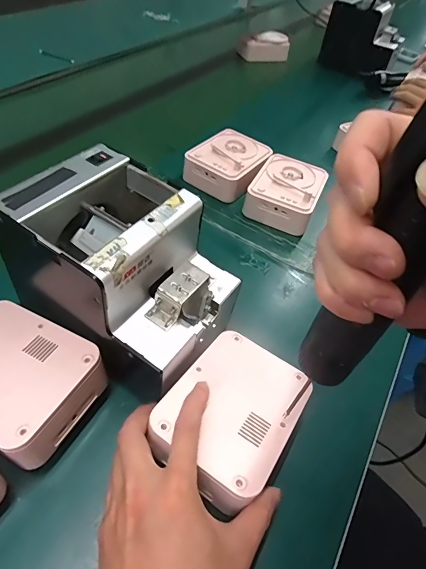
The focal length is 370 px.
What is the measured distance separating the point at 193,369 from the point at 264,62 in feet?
3.20

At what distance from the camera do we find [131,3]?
4.022ft

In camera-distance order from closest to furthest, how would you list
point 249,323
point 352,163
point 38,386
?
point 352,163 → point 38,386 → point 249,323

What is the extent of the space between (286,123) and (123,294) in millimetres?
896

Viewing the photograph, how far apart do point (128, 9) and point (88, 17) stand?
0.460 ft

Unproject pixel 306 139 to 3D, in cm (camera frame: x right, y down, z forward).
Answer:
(26.1, -40.5, 103.7)

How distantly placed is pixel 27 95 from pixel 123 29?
0.62 metres

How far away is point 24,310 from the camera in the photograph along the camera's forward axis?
1.109ft

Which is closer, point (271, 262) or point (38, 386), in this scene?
point (38, 386)

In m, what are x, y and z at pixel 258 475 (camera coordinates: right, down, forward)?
(0.033, 0.137, 0.266)

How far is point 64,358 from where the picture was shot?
12.03 inches

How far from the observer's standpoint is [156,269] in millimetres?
346

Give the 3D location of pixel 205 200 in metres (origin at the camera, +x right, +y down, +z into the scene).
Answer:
(-0.011, -0.126, 0.561)

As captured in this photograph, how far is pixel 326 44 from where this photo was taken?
95.7 cm

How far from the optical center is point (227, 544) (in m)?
0.24

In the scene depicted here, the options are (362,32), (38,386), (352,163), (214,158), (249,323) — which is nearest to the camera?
(352,163)

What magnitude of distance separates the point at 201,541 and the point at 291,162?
505mm

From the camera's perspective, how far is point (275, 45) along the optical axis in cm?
99.4

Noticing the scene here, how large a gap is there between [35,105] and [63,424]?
749mm

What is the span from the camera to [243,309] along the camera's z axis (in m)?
0.48

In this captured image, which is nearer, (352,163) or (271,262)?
(352,163)

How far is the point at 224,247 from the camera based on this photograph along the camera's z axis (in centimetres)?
49.3

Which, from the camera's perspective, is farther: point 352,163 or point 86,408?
point 86,408
